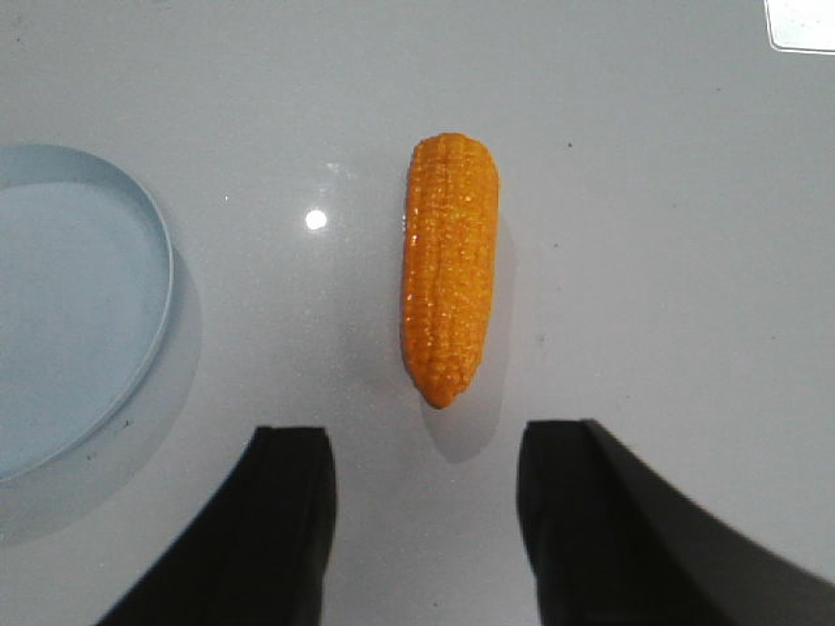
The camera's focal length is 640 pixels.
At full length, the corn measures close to 5 in.
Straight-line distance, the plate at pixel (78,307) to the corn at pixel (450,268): 8 in.
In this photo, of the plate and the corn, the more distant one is the plate.
